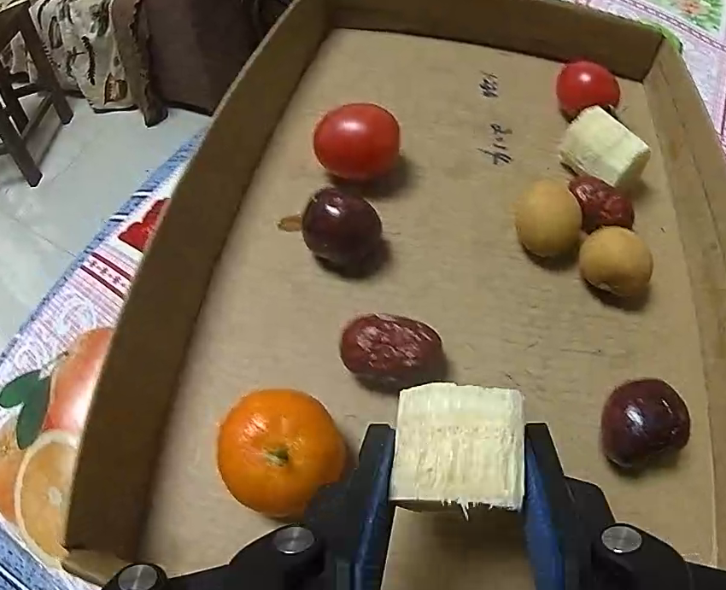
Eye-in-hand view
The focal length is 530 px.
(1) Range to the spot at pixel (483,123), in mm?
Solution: 237
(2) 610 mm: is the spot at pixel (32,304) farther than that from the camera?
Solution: yes
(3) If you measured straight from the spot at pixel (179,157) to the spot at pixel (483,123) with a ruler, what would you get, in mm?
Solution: 150
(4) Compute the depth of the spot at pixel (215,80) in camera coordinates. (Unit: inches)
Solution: 53.9
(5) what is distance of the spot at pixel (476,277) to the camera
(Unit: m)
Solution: 0.191
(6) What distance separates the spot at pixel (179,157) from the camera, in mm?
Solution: 249
